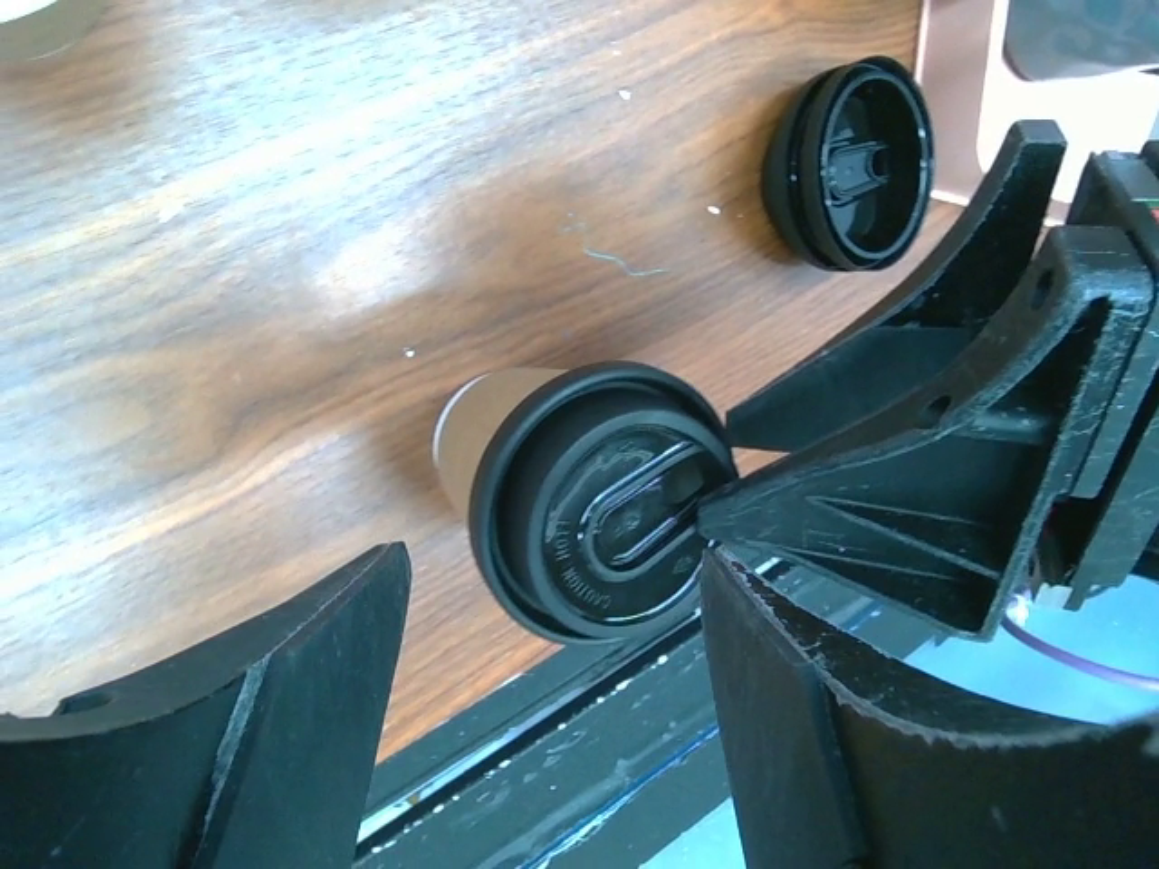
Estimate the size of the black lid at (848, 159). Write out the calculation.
Actual span ~ 8.4 cm
Edge pixels: (848, 66), (848, 270)
Span in the image = 270 - 66 = 204 px
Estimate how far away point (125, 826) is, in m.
0.057
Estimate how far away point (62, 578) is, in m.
0.230
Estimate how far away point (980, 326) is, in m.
0.192
